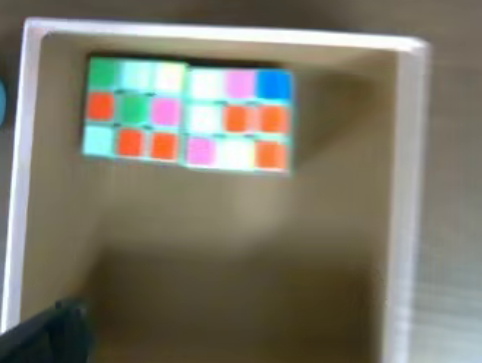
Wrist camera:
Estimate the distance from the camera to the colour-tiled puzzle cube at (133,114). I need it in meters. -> 0.267 m
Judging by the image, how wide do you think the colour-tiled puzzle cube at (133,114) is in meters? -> 0.055 m
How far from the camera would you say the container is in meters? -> 0.318 m
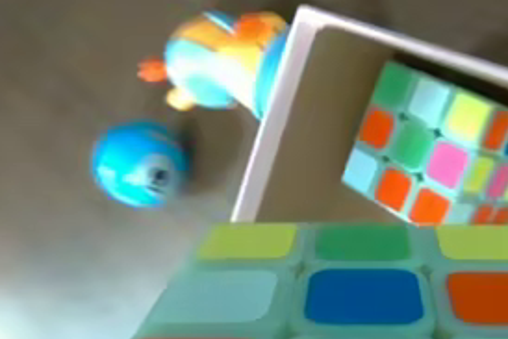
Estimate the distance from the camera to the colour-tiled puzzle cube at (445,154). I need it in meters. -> 0.231 m
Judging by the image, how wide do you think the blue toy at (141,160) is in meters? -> 0.059 m
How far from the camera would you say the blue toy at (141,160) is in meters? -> 0.394 m
